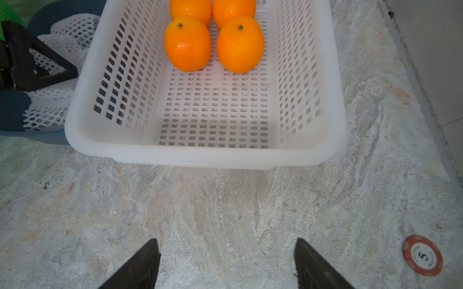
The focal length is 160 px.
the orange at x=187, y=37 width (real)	72 mm
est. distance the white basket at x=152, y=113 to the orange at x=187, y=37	120 mm
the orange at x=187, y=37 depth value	241 mm
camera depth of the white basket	261 mm
